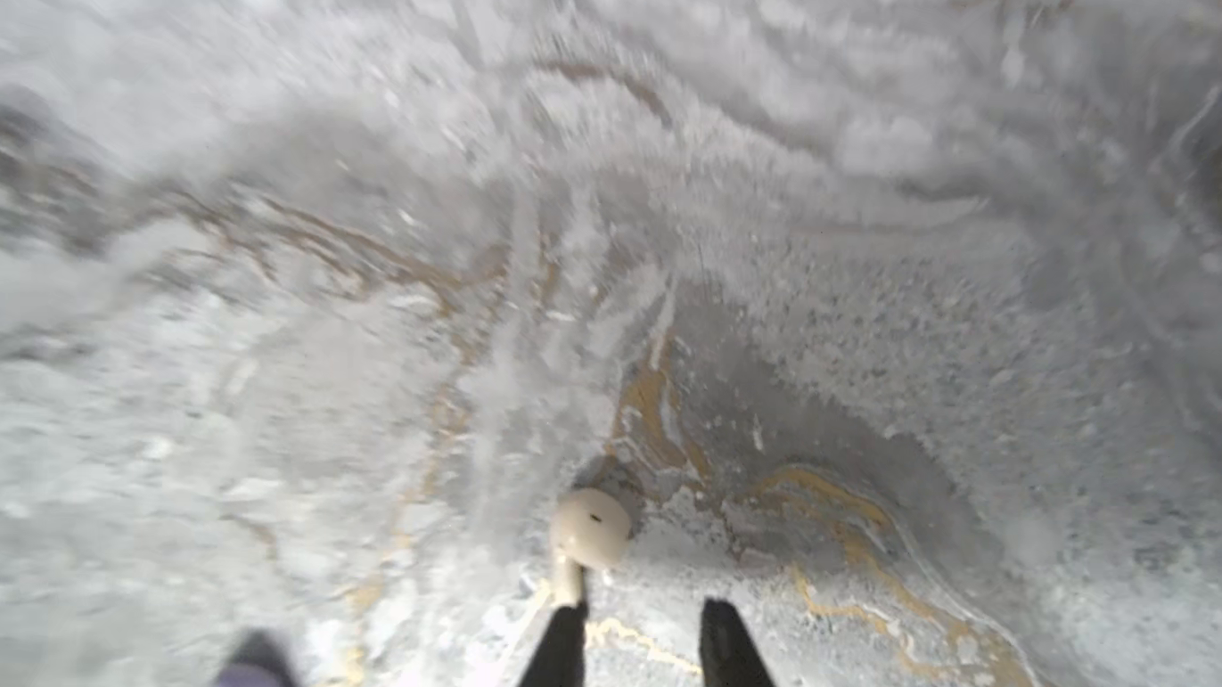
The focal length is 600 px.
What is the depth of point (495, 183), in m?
0.153
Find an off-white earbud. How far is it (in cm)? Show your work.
Position in the image: (589, 523)
Endpoints: (552, 547), (625, 547)
Span in the image = 625 - 552 = 73 px
Actual span ≈ 1.7 cm
Depth = focal length × actual span / span in the image = 600 × 1.7 / 73 = 14.0 cm
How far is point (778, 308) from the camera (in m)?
0.146
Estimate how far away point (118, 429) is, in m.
0.152
